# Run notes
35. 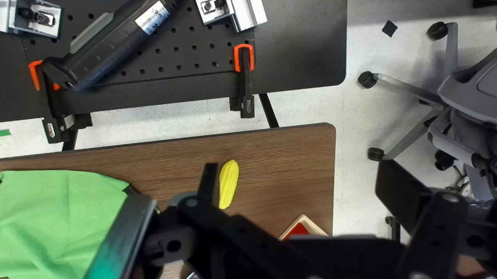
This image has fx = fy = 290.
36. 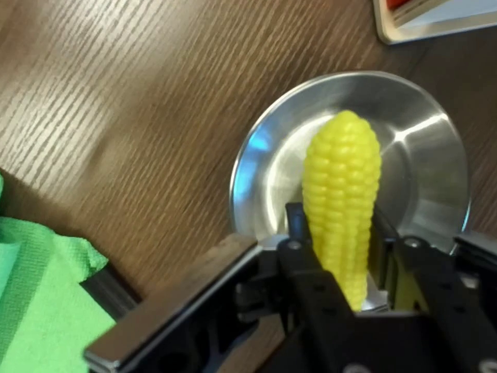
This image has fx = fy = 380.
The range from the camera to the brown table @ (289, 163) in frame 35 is 55 centimetres.
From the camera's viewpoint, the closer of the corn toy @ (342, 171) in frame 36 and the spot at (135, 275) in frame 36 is the corn toy @ (342, 171) in frame 36.
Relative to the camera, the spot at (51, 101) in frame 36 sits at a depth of 21 centimetres.
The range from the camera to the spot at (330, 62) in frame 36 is 22 centimetres.
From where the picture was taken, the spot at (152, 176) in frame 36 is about 23 centimetres away.
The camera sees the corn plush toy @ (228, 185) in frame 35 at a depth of 53 centimetres.
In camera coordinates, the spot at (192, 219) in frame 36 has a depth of 23 centimetres.
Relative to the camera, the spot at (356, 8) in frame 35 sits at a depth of 113 centimetres.
